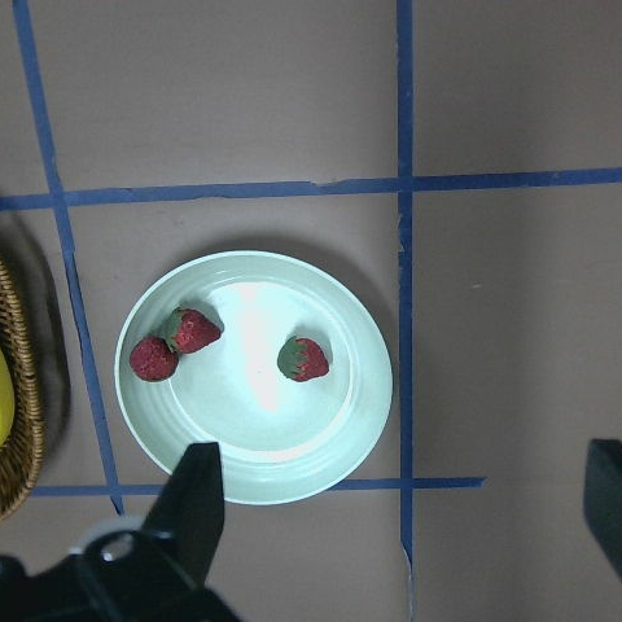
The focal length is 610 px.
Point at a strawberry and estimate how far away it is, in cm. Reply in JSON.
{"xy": [301, 359], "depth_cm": 41.5}
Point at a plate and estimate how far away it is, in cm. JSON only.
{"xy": [292, 437], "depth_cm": 46.5}
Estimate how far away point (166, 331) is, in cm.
42.5
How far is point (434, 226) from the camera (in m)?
0.416
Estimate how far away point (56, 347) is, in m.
0.453
